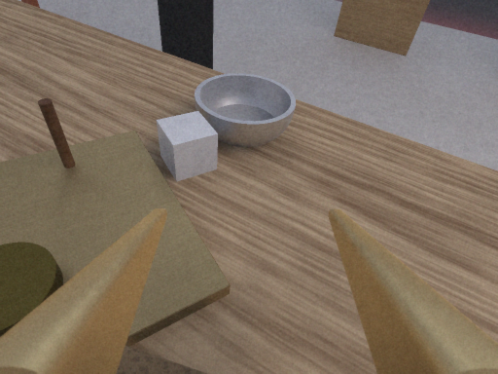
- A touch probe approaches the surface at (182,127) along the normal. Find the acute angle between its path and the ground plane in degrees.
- 90°
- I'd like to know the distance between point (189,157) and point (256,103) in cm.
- 11.9 centimetres
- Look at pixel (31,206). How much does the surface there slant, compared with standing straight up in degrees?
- 90°
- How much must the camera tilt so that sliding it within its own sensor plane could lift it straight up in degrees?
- 44°
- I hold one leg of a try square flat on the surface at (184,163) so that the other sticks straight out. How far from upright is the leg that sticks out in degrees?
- 90°
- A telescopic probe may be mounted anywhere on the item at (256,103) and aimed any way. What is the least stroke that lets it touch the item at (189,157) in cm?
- 0.5 centimetres
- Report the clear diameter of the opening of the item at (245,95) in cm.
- 8.1 centimetres
